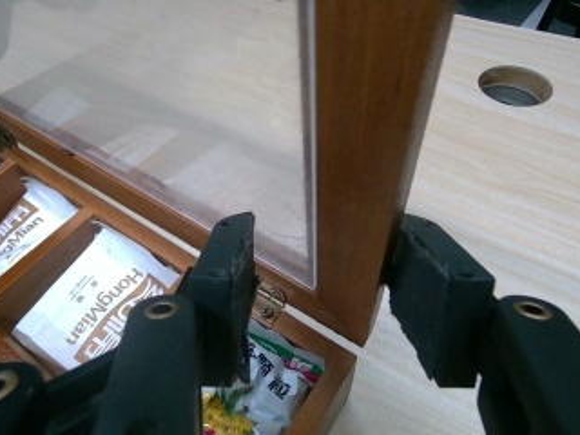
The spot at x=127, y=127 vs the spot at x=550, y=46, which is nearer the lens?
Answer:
The spot at x=127, y=127, it seems.
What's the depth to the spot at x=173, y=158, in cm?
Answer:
The spot at x=173, y=158 sits about 11.7 centimetres away.
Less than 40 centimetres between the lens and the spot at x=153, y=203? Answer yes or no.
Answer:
yes
